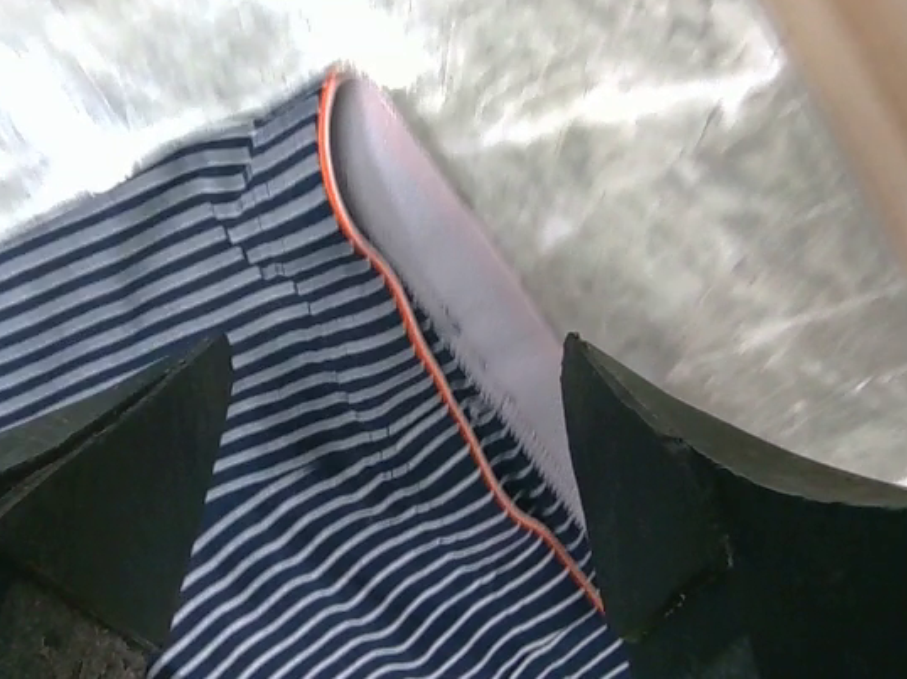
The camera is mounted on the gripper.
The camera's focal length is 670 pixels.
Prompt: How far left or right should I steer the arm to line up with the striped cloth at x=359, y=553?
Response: Maybe 11 millimeters left.

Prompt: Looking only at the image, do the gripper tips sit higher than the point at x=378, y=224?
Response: No.

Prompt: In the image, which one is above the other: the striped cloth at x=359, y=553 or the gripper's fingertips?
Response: In the image, the gripper's fingertips are above the striped cloth at x=359, y=553.

